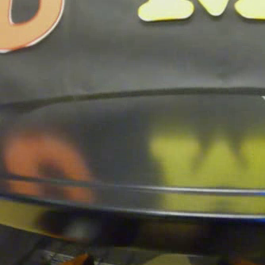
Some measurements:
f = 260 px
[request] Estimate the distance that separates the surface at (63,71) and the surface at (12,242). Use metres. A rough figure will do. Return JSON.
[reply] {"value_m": 0.47}
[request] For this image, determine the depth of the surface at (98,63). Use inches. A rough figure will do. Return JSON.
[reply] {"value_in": 22}
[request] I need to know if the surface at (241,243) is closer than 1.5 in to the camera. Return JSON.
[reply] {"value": false}
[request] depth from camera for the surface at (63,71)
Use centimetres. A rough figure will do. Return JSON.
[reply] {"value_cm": 57}
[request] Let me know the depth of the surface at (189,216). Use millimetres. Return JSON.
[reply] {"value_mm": 63}
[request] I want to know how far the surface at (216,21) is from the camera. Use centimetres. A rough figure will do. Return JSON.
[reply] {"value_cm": 47}
